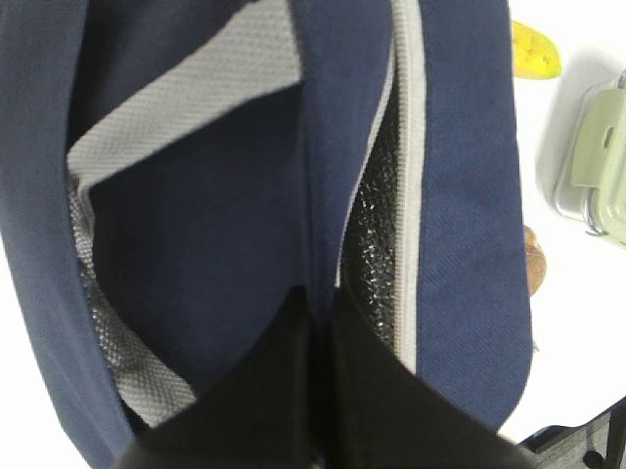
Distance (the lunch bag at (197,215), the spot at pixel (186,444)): 6.7 cm
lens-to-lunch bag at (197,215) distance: 11.7 cm
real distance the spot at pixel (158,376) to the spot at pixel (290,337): 5.4 cm
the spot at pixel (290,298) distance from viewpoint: 11.1 cm
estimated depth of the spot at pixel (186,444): 5.7 cm
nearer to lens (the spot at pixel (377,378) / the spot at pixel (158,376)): the spot at pixel (377,378)
